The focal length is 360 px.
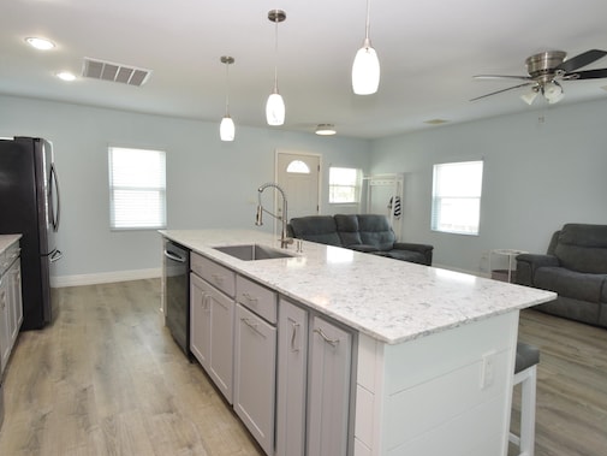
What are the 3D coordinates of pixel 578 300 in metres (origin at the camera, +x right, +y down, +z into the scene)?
(2.90, 0.76, 3.96)

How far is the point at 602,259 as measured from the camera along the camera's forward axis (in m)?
4.21

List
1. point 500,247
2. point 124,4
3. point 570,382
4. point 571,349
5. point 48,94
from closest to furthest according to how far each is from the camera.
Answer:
point 124,4 < point 570,382 < point 571,349 < point 48,94 < point 500,247

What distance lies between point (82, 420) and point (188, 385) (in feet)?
2.10

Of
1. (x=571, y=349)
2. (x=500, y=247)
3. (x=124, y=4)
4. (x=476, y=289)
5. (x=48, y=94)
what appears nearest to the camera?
(x=476, y=289)

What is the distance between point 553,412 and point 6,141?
4578 mm

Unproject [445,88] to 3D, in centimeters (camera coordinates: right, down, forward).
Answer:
(150, -149, 387)

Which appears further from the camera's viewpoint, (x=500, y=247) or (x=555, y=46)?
(x=500, y=247)

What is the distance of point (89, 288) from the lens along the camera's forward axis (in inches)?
186

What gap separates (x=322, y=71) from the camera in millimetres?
3302

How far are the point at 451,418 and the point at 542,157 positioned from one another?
4788mm

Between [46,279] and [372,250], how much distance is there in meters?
4.12

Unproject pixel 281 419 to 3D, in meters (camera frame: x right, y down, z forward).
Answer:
(-0.10, 0.84, 1.62)

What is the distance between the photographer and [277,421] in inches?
65.5

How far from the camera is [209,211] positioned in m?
5.87

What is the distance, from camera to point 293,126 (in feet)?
20.2

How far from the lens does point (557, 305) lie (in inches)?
163

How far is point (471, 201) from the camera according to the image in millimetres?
5894

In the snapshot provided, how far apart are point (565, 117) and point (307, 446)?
5171 mm

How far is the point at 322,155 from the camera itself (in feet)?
23.3

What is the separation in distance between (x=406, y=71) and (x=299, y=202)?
3.85 meters

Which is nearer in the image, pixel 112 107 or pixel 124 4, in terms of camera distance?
pixel 124 4

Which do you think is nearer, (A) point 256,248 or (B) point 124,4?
(B) point 124,4
